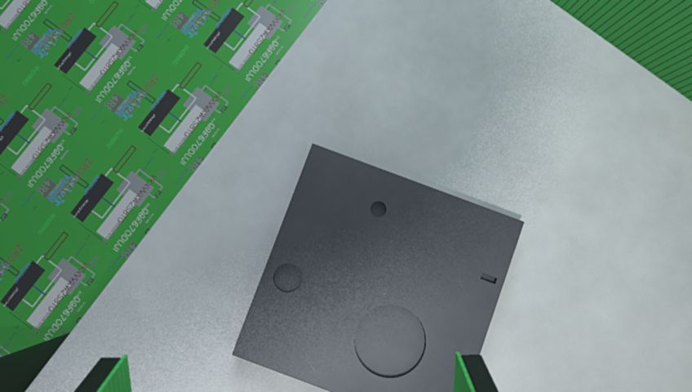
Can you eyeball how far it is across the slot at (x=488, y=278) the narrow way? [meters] 0.005
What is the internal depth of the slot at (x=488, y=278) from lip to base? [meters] 0.006
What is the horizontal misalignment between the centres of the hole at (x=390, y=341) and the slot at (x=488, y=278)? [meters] 0.084
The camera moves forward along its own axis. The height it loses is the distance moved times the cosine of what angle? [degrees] 5
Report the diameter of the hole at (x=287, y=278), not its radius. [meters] 0.020
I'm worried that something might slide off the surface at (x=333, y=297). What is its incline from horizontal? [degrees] 0
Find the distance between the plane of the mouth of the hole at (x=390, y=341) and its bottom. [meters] 0.005
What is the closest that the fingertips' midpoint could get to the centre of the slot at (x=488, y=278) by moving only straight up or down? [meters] 0.121
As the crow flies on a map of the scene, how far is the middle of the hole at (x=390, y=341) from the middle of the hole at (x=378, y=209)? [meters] 0.094
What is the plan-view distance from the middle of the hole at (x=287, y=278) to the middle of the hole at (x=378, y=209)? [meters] 0.081
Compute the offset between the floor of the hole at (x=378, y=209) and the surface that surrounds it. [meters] 0.006
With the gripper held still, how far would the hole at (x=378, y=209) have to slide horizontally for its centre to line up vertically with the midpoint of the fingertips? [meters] 0.065
